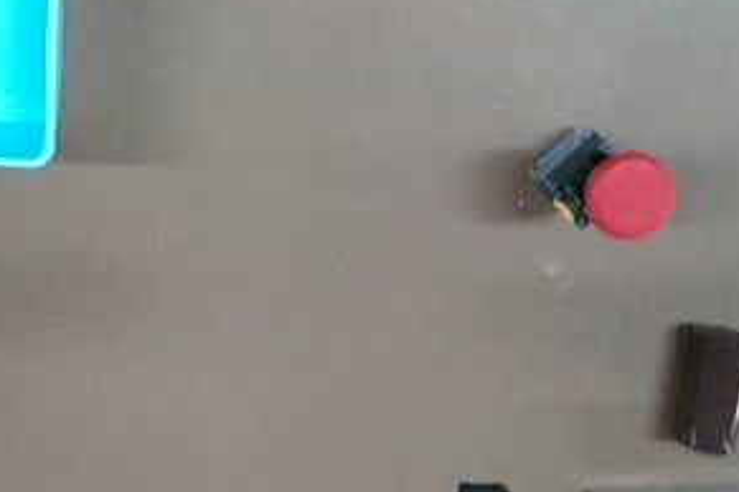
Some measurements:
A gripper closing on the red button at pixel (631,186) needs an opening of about 1.6in.
